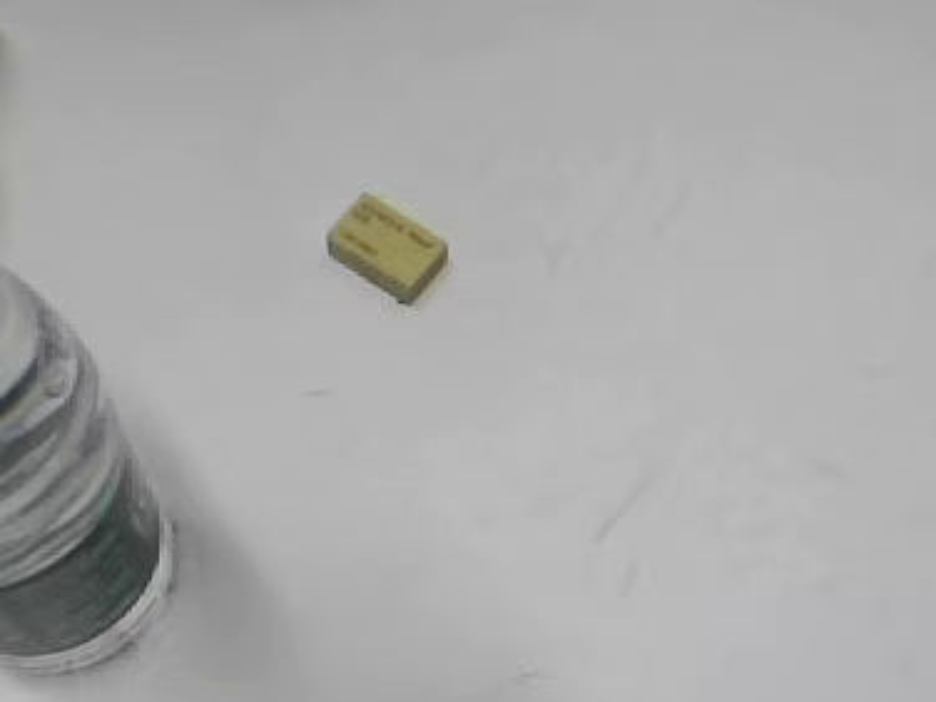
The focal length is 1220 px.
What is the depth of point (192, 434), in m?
0.35
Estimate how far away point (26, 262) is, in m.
0.36
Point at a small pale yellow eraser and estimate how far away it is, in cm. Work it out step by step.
Position in the image: (374, 240)
Opposite edges: (343, 219), (433, 278)
Size in pixels = √((433 - 343)² + (278 - 219)²) = 108 px
True size ≈ 3.2 cm
Distance = focal length × true size / size in pixels = 1220 × 3.2 / 108 = 36.1 cm
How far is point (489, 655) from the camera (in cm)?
33.9
